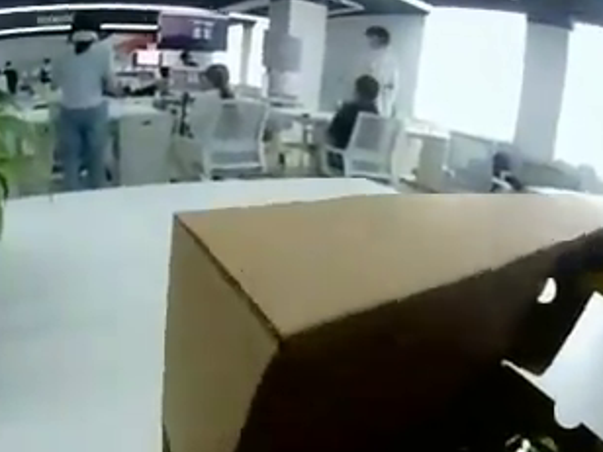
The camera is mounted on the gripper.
> does pixel [359, 104] exceed 30 feet in distance from the camera
Return a boolean.
False
> Please tell me the depth of pixel [118, 274] as seen from the camera.
1.8 feet
> Which sits in front relative to the camera, pixel [547, 92] or pixel [196, 0]?
Pixel [547, 92]
> What depth would a depth sensor at the camera report for pixel [392, 163]?
11.7 feet
> ok so pixel [386, 89] and pixel [92, 370], which one is further away from the camera in this shot
Pixel [386, 89]
> How distant is pixel [92, 370] from pixel [196, 0]?
23.1 feet
